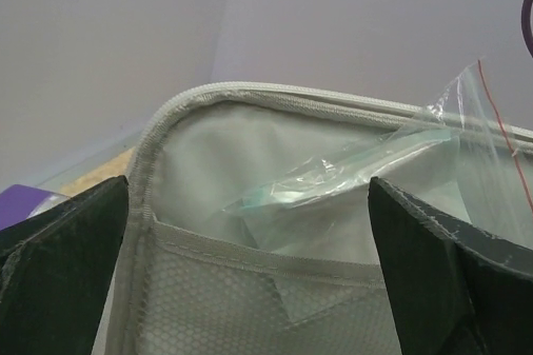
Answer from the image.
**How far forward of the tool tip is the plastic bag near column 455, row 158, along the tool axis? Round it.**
About 2 cm.

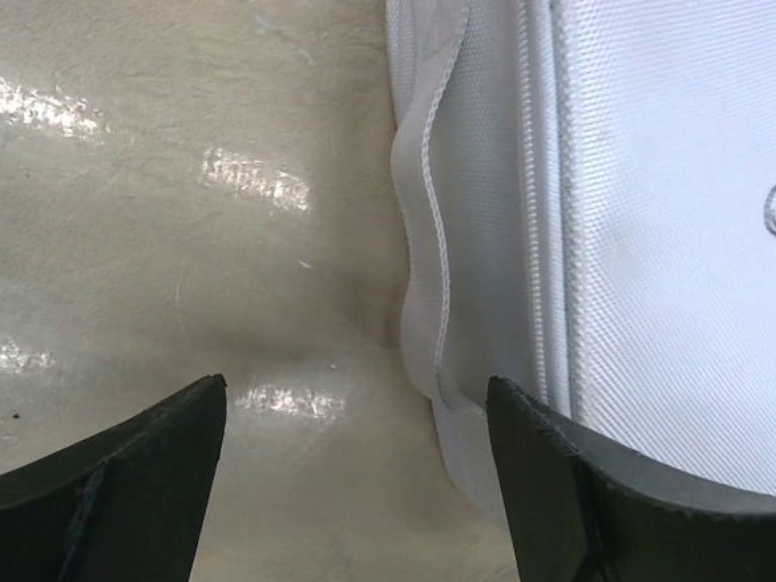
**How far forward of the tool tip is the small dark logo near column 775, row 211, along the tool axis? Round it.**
About 4 cm.

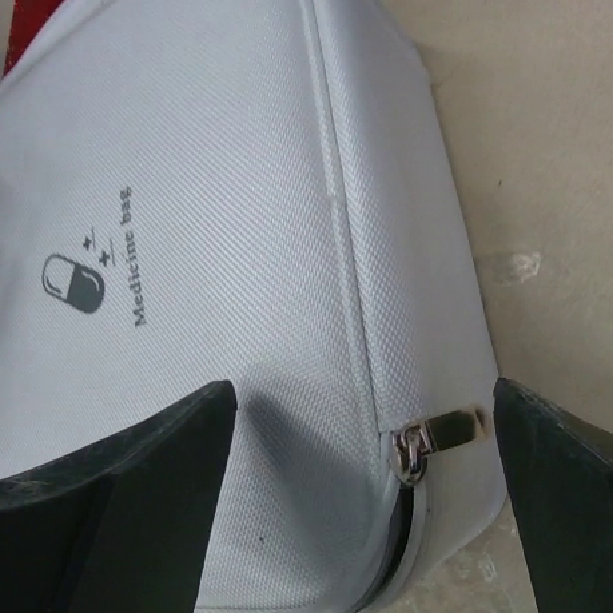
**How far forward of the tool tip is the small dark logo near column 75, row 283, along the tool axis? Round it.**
About 6 cm.

